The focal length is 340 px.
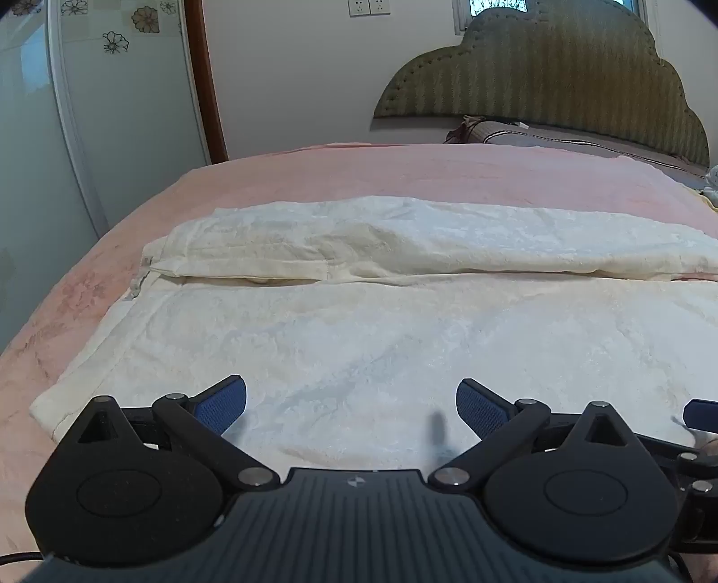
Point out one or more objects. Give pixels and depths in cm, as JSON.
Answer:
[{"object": "cream fleece pants", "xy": [382, 323], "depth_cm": 23.2}]

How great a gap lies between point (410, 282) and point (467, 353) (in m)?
0.080

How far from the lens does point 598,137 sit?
1172 millimetres

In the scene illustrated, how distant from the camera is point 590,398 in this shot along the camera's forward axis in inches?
6.65

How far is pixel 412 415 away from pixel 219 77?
1.684 m

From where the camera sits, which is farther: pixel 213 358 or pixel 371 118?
pixel 371 118

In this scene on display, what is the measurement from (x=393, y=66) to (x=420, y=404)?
1.464 meters

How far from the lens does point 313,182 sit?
466 mm

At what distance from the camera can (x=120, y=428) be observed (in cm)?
6.9

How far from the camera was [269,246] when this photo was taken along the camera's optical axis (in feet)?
0.939

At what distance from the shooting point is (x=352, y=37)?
3.630 feet

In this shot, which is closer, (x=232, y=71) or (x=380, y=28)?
(x=380, y=28)

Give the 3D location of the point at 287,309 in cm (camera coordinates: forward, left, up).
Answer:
(24.9, 5.1, -0.5)

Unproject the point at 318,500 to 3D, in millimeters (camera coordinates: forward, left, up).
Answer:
(55, 7, -37)

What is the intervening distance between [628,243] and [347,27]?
1413 mm

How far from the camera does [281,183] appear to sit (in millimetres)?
479

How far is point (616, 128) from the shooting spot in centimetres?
111.6

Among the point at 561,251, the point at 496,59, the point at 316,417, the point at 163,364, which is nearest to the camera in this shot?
the point at 316,417
